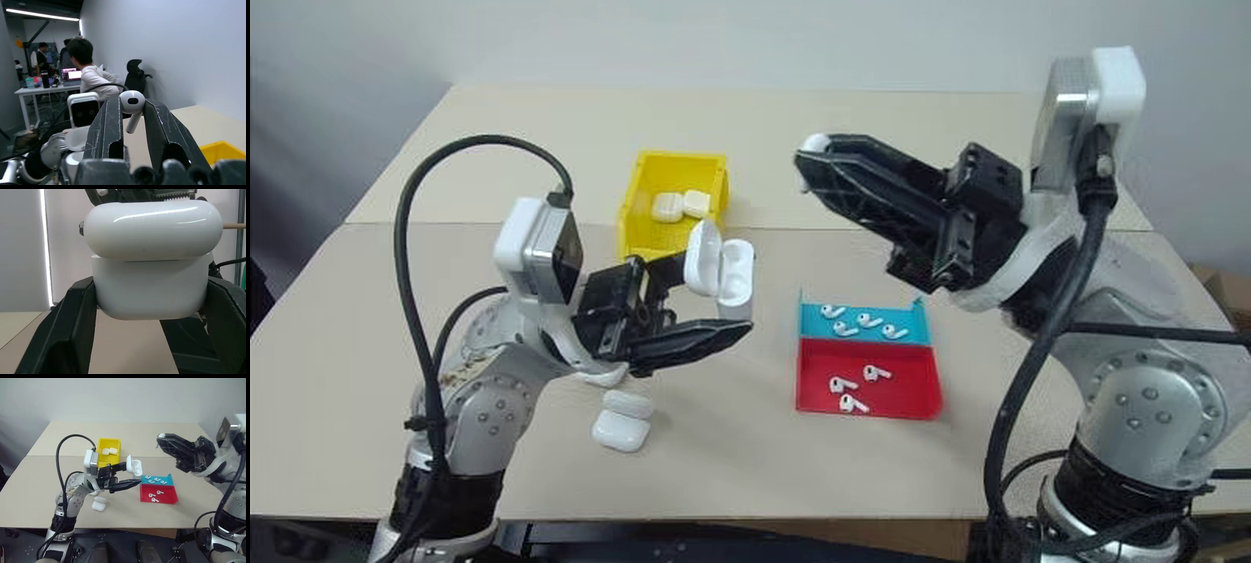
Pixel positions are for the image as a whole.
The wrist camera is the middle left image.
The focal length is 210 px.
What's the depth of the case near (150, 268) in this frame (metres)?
The camera is 0.084 m from the case near (150, 268).
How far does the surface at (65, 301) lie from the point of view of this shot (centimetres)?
Roughly 7.5 cm from the viewpoint.
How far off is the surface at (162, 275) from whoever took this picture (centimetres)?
Roughly 8.4 cm from the viewpoint.
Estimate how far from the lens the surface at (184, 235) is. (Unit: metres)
Close to 0.068 m.
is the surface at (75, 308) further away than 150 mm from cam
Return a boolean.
False
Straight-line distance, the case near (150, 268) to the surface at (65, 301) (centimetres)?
About 3.5 cm apart.
